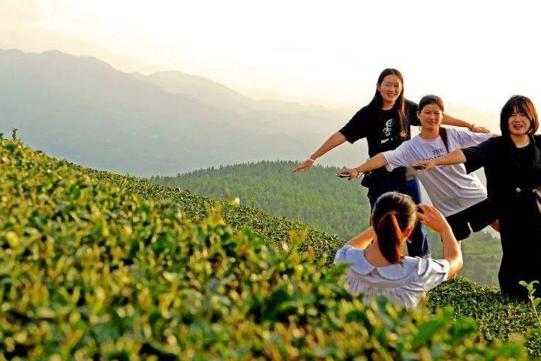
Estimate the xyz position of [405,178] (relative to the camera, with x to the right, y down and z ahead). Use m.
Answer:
(1.73, -0.03, 8.57)

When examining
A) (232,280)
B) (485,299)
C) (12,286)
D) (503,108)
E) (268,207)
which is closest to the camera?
(12,286)

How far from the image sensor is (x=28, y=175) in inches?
205

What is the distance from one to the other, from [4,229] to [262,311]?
159cm

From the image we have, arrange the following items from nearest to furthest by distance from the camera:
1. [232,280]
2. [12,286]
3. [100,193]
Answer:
[12,286], [232,280], [100,193]

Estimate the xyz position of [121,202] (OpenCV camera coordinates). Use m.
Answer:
(-1.09, 0.16, 4.75)

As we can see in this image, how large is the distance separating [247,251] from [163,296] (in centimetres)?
102

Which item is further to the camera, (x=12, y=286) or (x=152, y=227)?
(x=152, y=227)

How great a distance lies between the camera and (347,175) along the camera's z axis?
8.04 meters

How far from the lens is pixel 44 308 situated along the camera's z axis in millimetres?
2770

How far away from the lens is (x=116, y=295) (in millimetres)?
3050

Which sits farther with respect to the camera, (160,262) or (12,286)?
(160,262)

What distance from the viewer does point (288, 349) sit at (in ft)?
8.98

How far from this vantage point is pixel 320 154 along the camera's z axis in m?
9.23

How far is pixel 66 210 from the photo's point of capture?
4.21 meters

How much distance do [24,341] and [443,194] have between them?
735 cm

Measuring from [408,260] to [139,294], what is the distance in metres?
2.64

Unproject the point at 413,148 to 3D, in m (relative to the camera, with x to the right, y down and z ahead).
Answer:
(1.80, -0.41, 8.45)

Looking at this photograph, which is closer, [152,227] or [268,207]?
[152,227]

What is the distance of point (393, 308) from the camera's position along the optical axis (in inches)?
135

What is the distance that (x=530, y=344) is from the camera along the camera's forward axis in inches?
315

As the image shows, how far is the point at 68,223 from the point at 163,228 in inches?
23.0

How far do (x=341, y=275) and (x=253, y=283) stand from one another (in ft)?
2.26
